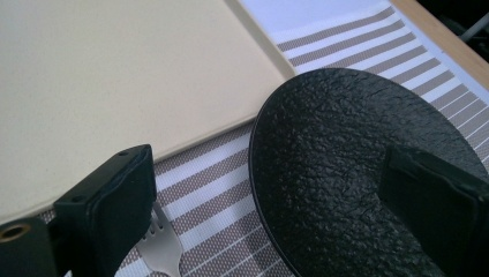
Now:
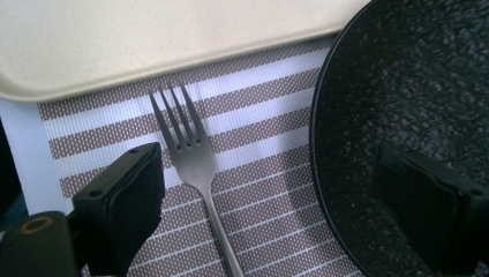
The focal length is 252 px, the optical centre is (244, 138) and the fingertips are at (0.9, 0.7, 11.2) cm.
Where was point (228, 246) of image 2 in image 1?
out of view
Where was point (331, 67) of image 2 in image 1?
[256, 141]
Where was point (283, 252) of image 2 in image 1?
out of view
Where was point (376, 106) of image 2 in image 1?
[302, 163]
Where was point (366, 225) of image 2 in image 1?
[327, 265]
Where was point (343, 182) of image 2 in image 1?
[294, 230]
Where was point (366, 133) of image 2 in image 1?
[301, 185]
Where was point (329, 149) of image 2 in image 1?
[273, 204]
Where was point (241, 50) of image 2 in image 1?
[184, 145]
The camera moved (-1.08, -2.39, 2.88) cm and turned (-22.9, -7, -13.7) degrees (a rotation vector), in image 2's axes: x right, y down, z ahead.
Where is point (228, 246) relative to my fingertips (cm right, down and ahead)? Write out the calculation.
In image 1: out of view, so can't triangulate
Depth by eye: about 14.8 cm
Right of the camera = (x - centre x) * depth / focal length = (228 - 244) * 14.8 / 252 = -0.9 cm
Down from the camera = (y - centre y) * depth / focal length = (246 - 138) * 14.8 / 252 = 6.3 cm
Offset = (right, down, depth) - fingertips = (-0.9, 6.3, 14.8) - (0.9, 0.7, 11.2) = (-1.8, 5.6, 3.6) cm
Between the fingers? no
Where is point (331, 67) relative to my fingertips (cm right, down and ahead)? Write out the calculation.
In image 1: (256, 141)
Lens distortion: small
Without the rotation = (256, 141) rotated by (22.9, 7, 13.7) degrees = (301, 42)
Shift in x = 301 - 331 = -30 px
Pixels from centre = 301 - 244 = 57 px
Depth = (focal length * move right - pixels from centre * move ahead) / shift = (252 * (-1.08) - 57 * 2.88) / (-30) = (-272.16 - 164.16) / (-30) = -436.32 / (-30) = 14.5 cm
Right of the camera = (x - centre x) * depth / focal length = (331 - 244) * 14.5 / 252 = 5.0 cm
Down from the camera = (y - centre y) * depth / focal length = (67 - 138) * 14.5 / 252 = -4.1 cm
Offset = (right, down, depth) - fingertips = (5.0, -4.1, 14.5) - (0.9, 0.7, 11.2) = (4.1, -4.8, 3.3) cm
Between the fingers? no
